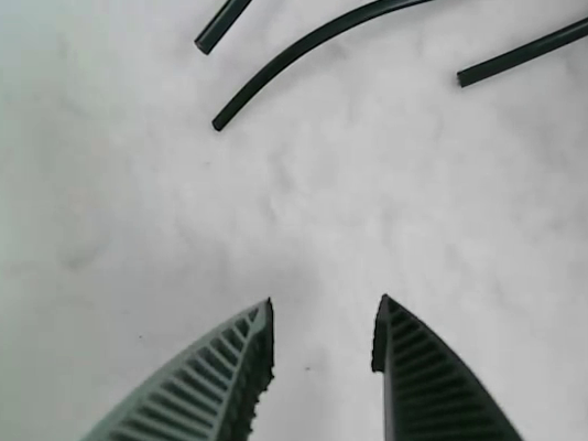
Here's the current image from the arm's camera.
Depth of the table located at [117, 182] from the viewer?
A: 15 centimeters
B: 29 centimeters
A
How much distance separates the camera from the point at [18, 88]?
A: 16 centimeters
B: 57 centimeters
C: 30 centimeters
A
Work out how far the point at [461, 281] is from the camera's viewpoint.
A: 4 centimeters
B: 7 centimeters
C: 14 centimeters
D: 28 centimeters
C
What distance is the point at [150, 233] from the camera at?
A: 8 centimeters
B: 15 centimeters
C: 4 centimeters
B
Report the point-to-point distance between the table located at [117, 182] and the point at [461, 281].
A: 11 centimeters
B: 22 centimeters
A
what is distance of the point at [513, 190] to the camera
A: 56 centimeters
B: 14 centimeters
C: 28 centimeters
B
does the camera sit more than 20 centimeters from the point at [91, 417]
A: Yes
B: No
B
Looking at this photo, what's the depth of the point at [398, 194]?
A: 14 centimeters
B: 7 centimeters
A
